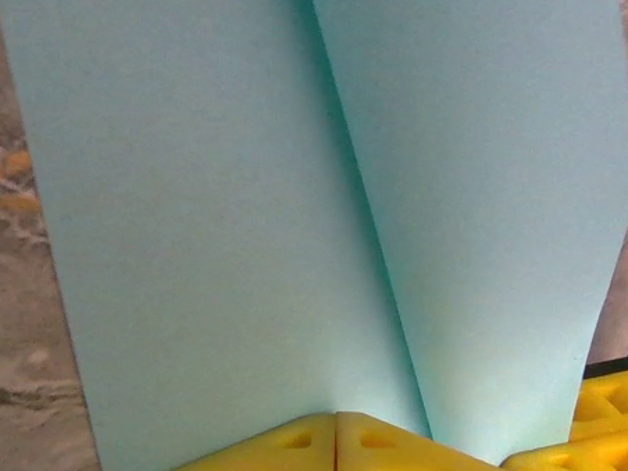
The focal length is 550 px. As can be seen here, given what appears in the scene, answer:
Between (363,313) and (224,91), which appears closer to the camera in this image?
(224,91)

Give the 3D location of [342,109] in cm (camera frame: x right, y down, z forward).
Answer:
(0.4, -1.7, 7.4)

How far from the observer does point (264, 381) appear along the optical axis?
0.260 feet

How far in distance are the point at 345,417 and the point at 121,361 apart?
0.126 feet

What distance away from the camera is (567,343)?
4.30 inches

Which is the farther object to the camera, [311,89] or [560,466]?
[560,466]

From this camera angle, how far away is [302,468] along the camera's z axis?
71 millimetres

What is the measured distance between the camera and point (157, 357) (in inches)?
2.58

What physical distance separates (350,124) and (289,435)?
0.150 ft

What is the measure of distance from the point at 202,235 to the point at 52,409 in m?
0.025

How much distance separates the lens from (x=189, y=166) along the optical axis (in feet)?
0.202

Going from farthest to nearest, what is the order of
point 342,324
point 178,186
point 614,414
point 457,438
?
point 614,414
point 457,438
point 342,324
point 178,186

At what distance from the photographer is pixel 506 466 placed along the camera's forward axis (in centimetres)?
12.0

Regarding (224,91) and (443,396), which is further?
(443,396)

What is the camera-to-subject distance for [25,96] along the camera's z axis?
1.91 inches

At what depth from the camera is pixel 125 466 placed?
6.6 cm

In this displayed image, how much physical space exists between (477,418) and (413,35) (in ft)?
0.255

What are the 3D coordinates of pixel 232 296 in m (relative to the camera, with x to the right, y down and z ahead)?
(-0.011, 0.008, 0.071)

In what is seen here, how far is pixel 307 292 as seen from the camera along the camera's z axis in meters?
0.081

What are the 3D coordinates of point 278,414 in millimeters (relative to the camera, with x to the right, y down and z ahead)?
(-5, 27, 83)

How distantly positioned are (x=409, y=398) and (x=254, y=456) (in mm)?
41

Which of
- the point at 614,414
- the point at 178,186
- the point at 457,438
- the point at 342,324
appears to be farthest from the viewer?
the point at 614,414

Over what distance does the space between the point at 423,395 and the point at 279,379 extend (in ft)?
0.113
